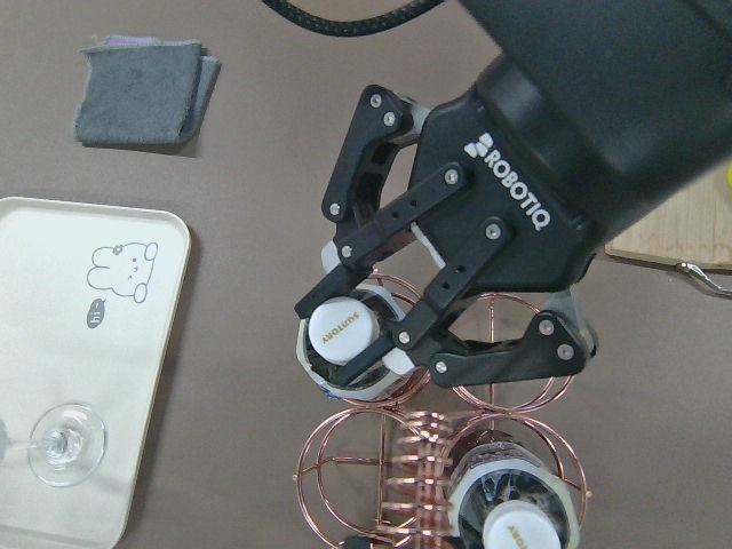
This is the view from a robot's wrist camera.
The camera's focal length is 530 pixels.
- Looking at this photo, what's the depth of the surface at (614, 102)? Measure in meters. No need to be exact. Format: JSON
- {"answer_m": 0.14}
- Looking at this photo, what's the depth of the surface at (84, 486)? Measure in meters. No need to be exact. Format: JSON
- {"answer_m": 0.45}
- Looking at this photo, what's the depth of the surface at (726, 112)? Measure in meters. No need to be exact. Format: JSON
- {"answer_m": 0.14}
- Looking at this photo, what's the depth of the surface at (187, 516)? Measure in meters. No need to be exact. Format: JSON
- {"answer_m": 0.44}
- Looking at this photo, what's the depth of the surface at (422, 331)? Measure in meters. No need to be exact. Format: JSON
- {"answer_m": 0.22}
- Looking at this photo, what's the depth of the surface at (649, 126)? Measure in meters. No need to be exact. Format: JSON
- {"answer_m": 0.14}
